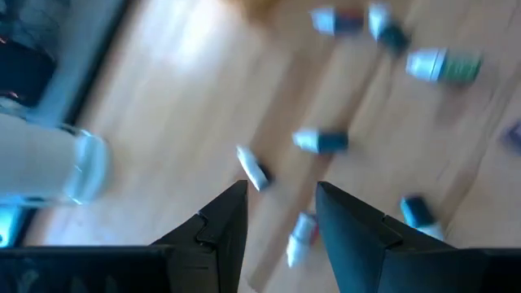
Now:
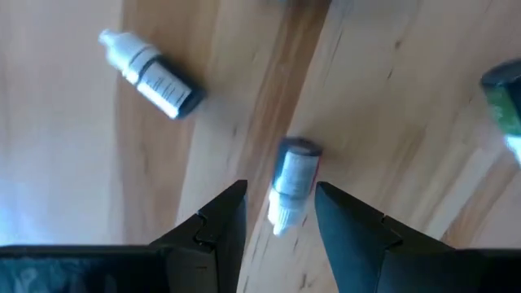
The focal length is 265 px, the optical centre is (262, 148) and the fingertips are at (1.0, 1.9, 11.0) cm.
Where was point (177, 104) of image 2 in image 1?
[259, 185]
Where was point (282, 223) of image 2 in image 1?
[293, 256]
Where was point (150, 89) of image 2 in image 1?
[251, 175]
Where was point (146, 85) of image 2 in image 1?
[250, 173]
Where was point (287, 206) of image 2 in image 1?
[298, 245]
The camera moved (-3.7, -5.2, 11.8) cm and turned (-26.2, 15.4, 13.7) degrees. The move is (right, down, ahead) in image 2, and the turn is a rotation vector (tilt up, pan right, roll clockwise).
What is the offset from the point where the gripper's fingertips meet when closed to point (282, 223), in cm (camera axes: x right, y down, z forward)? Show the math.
Match in image 1: (293, 256)
Lens distortion: small
Corrected for the turn = (293, 256) rotated by (26.2, -15.4, -13.7) degrees = (230, 128)
Shift in y = 128 - 223 = -95 px
Pixels from centre = 128 - 148 = -20 px
Depth = (focal length * move down - pixels from centre * move ahead) / shift = (265 * (-5.2) - (-20) * 11.8) / (-95) = (-1378 - (-236)) / (-95) = -1142 / (-95) = 12.0 cm
Right of the camera = (x - centre x) * depth / focal length = (282 - 262) * 12.0 / 265 = 0.9 cm
Down from the camera = (y - centre y) * depth / focal length = (223 - 148) * 12.0 / 265 = 3.4 cm
Offset = (right, down, depth) - fingertips = (0.9, 3.4, 12.0) - (1.0, 1.9, 11.0) = (-0.1, 1.5, 1.0) cm
Between the fingers? maybe
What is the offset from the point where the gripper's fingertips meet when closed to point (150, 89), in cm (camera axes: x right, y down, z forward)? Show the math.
Match in image 1: (251, 175)
Lens distortion: small
Corrected for the turn = (251, 175) rotated by (26.2, -15.4, -13.7) degrees = (165, 60)
Shift in y = 60 - 89 = -29 px
Pixels from centre = 60 - 148 = -88 px
Depth = (focal length * move down - pixels from centre * move ahead) / shift = (265 * (-5.2) - (-88) * 11.8) / (-29) = (-1378 - (-1038.4)) / (-29) = -339.6 / (-29) = 11.7 cm
Right of the camera = (x - centre x) * depth / focal length = (150 - 262) * 11.7 / 265 = -4.9 cm
Down from the camera = (y - centre y) * depth / focal length = (89 - 148) * 11.7 / 265 = -2.6 cm
Offset = (right, down, depth) - fingertips = (-4.9, -2.6, 11.7) - (1.0, 1.9, 11.0) = (-5.9, -4.5, 0.7) cm
Between the fingers? no
